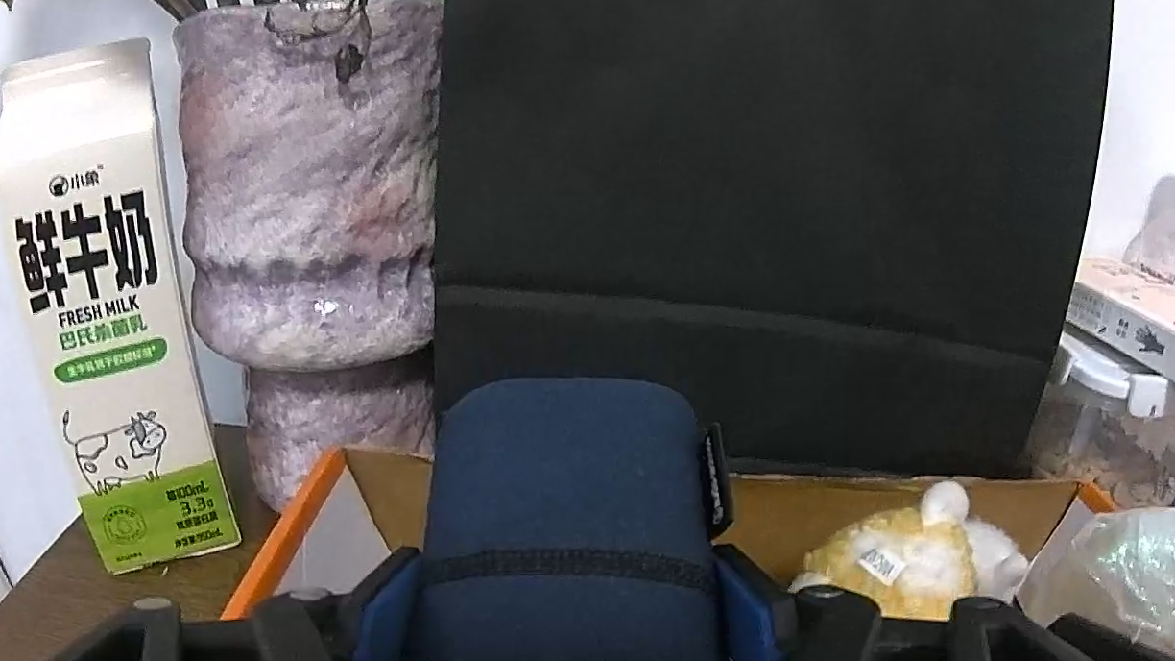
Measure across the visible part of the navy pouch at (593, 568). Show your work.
Actual size ≈ 5.7 cm
Opposite edges: (422, 566), (716, 570)
Apparent size = √((716 − 422)² + (570 − 566)²) = 294 px
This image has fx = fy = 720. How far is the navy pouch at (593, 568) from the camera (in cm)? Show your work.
Distance from the camera = focal length × actual size ÷ apparent size = 720 × 5.7 ÷ 294 = 14.0 cm
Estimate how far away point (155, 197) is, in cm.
23.8
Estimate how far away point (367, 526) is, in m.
0.276
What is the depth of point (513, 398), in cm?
17.0
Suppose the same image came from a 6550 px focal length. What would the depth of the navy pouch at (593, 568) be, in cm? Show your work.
Distance from the camera = focal length × actual size ÷ apparent size = 6550 × 5.7 ÷ 294 = 127.0 cm
